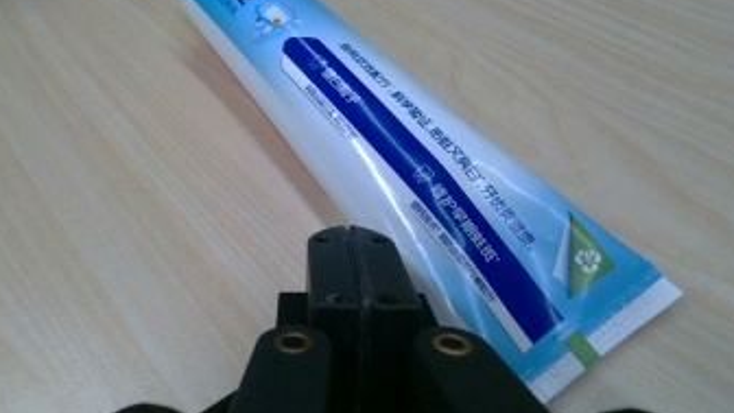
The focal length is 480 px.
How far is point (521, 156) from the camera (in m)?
0.150
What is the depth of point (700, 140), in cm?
14.4
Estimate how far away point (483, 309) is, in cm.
11.5
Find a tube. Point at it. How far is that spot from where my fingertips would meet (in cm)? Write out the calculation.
Where the fingertips would meet: at (336, 257), depth: about 11.2 cm
Tube: at (405, 154), depth: about 12.7 cm
Forward = object depth - fingertip depth = 12.7 - 11.2 = 1.5 cm
Right of the fingertips: about 2.0 cm
Down from the fingertips: about -2.7 cm
Distance = sqrt(forward^2 + right^2 + down^2) = sqrt(1.5^2 + 2.0^2 + (-2.7)^2) = 3.7 cm
